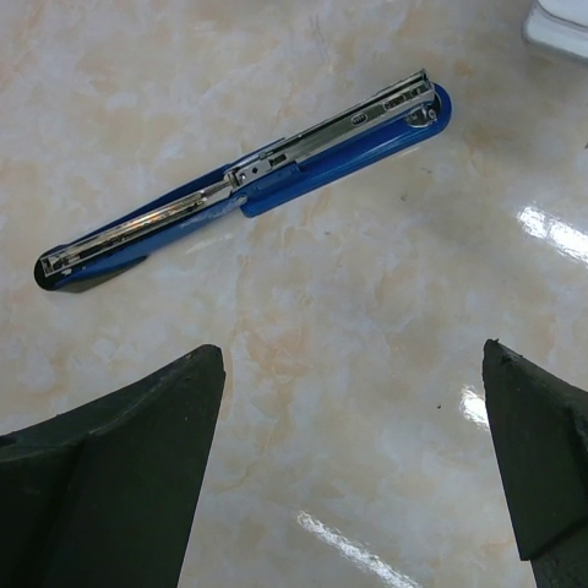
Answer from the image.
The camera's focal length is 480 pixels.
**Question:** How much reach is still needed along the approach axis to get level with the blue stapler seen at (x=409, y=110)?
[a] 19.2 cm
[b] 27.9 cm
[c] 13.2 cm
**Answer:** [a]

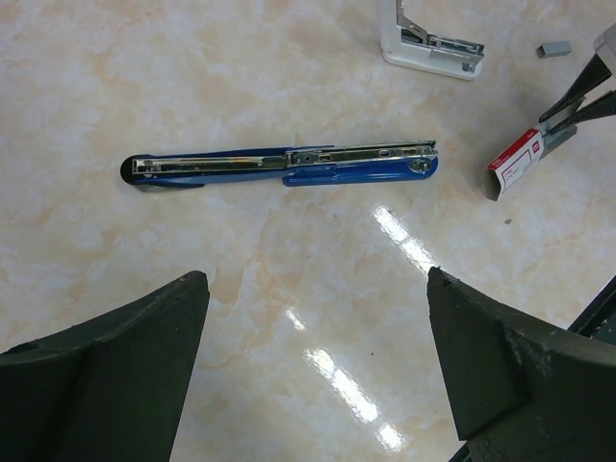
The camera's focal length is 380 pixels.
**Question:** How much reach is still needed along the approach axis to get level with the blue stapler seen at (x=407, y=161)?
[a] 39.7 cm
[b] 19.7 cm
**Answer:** [b]

